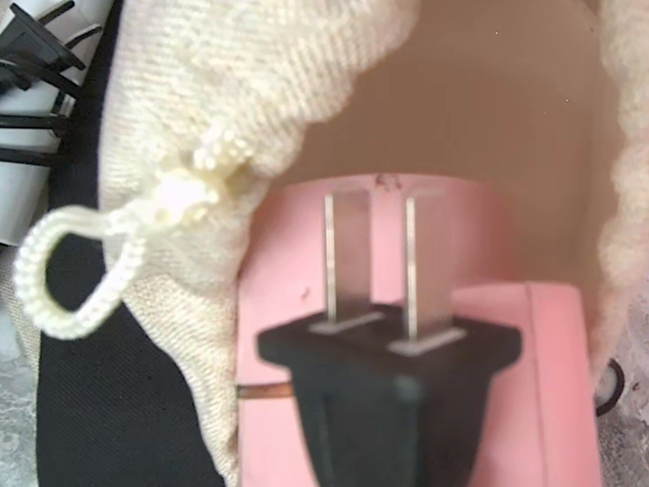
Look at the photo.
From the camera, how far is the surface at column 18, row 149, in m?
0.286
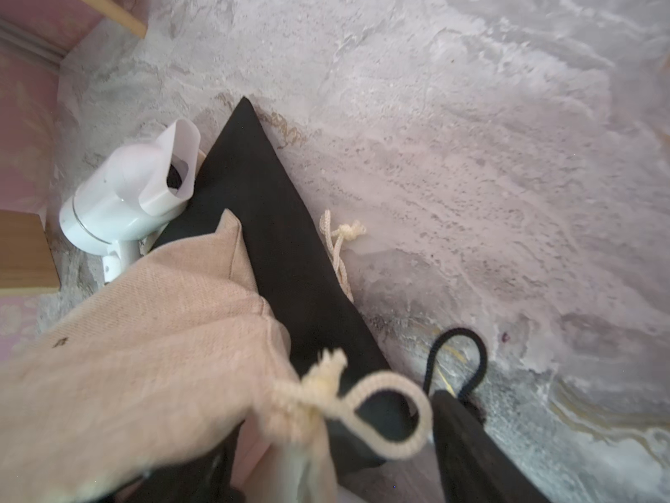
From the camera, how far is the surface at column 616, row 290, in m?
0.113
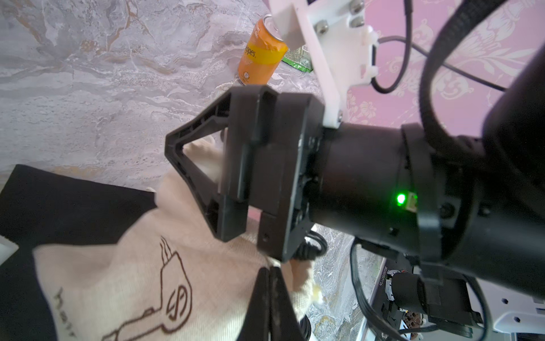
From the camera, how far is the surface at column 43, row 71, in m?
0.242
